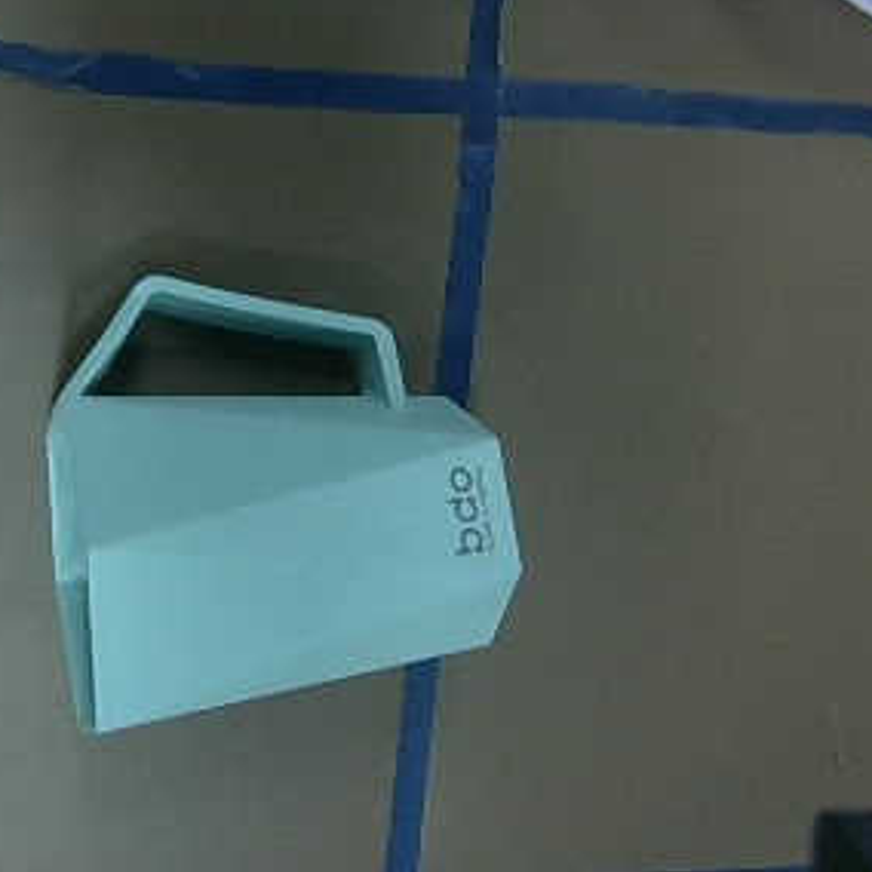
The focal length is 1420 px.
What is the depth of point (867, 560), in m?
0.43
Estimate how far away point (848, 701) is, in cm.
44.1
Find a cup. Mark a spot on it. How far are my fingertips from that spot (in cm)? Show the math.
Where the fingertips would meet: pixel (367, 851), depth ≈ 16.0 cm
Cup: pixel (262, 594), depth ≈ 31.7 cm
Ahead = object depth - fingertip depth = 31.7 - 16.0 = 15.7 cm
Right of the fingertips ≈ -1.1 cm
Down from the fingertips ≈ -0.1 cm
Distance = √(ahead² + right² + down²) = √(15.7² + (-1.1)² + (-0.1)²) = 15.7 cm
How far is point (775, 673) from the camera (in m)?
0.43
